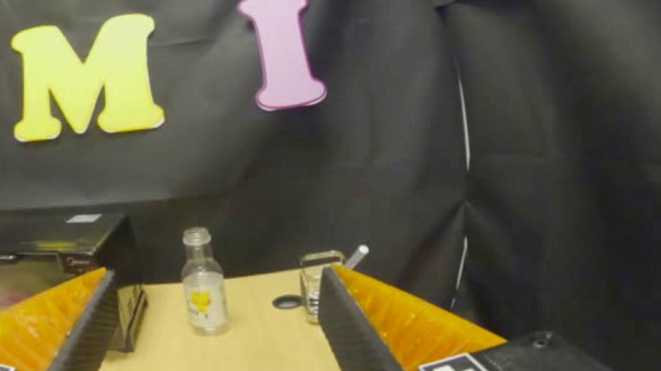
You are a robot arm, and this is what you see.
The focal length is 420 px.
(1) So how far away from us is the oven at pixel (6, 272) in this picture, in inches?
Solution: ~16.2 inches
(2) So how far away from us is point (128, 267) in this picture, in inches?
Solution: ~24.0 inches
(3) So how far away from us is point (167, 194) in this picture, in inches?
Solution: ~32.4 inches
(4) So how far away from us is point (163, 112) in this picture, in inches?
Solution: ~31.4 inches
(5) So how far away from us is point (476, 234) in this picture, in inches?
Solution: ~39.5 inches
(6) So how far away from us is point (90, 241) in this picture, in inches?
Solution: ~19.0 inches
